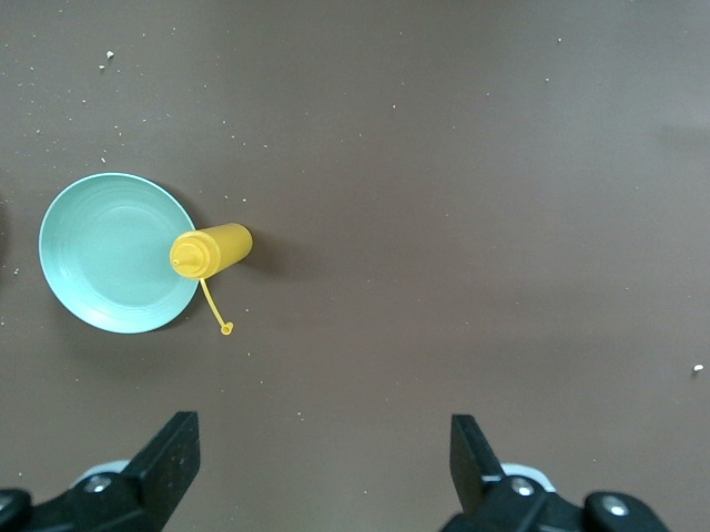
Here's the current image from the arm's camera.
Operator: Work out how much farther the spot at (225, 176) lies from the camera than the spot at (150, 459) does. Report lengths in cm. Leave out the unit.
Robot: 41.3
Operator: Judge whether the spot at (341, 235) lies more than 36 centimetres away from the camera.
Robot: yes
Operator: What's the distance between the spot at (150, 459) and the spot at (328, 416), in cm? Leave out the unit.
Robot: 49.3
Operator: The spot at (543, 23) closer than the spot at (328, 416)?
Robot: yes
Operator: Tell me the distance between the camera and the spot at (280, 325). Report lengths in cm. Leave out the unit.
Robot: 56.3
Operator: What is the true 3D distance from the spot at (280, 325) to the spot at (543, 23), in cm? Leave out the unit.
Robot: 48.7
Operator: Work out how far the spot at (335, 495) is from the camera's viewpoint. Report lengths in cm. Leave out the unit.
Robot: 60.8
